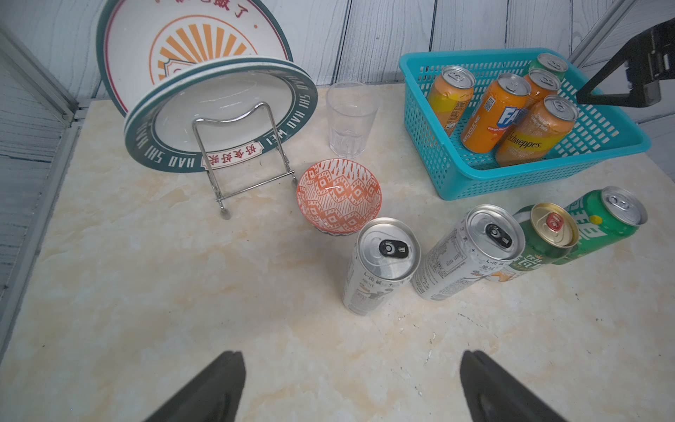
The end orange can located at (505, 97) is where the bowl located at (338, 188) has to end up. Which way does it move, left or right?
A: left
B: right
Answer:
B
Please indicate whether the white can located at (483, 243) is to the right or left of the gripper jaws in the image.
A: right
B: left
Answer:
A
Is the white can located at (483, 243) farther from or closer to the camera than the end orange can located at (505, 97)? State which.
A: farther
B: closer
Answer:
B
